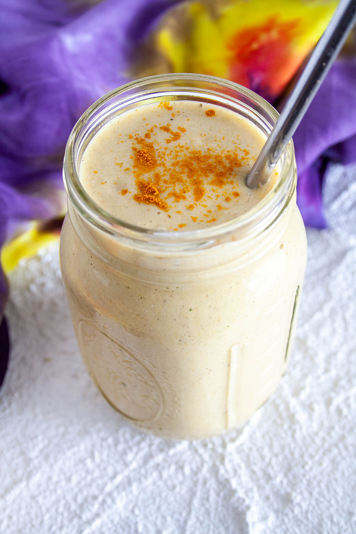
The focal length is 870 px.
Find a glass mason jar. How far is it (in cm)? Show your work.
Pixel: (183, 285)
Opposite edges: (170, 74), (193, 437)
Span in pixels = √((193 - 170)² + (437 - 74)²) = 364 px
Physical span ≈ 11.9 cm
Depth = focal length × physical span / span in pixels = 870 × 11.9 / 364 = 28.4 cm
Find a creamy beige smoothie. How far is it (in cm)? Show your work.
Pixel: (173, 294)
Opposite edges: (167, 102), (194, 435)
Span in pixels = √((194 - 167)² + (435 - 102)²) = 334 px
Physical span ≈ 10.9 cm
Depth = focal length × physical span / span in pixels = 870 × 10.9 / 334 = 28.4 cm
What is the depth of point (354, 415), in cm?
35.4
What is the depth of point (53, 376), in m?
0.37
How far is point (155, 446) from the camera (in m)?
0.35
